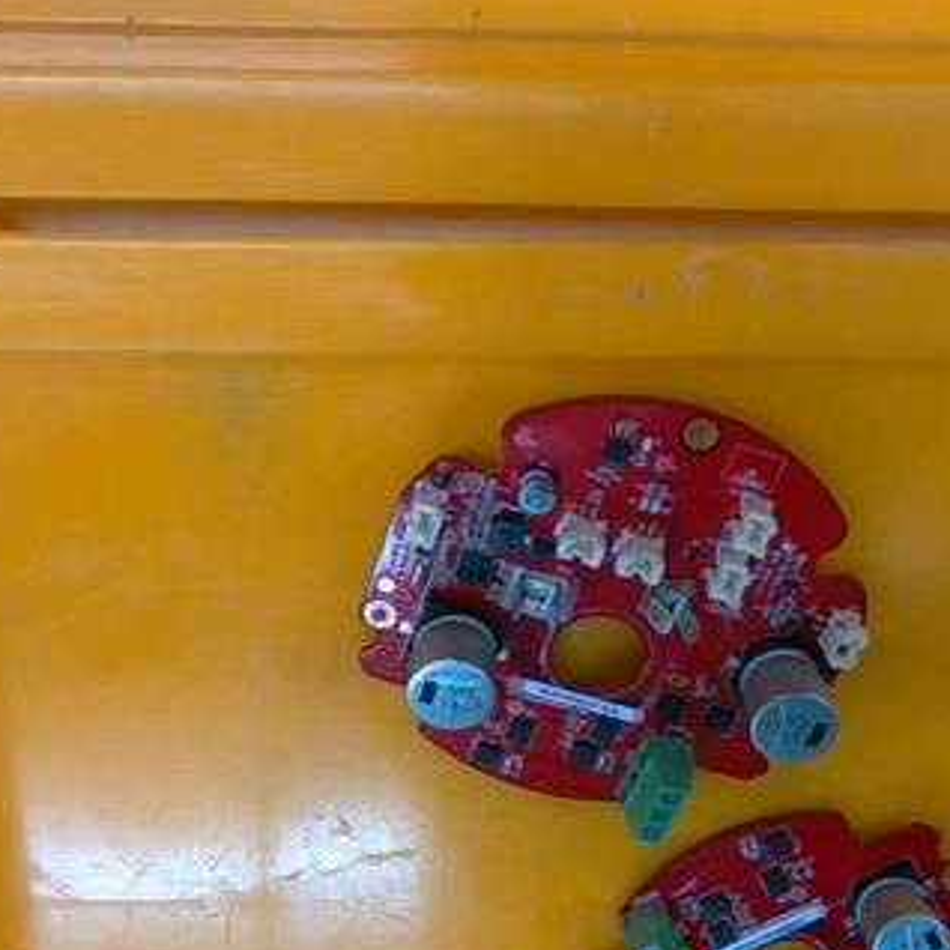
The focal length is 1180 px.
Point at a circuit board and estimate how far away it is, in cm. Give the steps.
Pixel: (706, 545)
Edges: (365, 598), (864, 598)
Size in the image = 864 - 365 = 499 px
Actual size ≈ 9.4 cm
Distance from the camera = focal length × actual size / size in the image = 1180 × 9.4 / 499 = 22.2 cm
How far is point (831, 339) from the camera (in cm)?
14.8
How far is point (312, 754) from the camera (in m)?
0.241
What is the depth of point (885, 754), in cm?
24.4
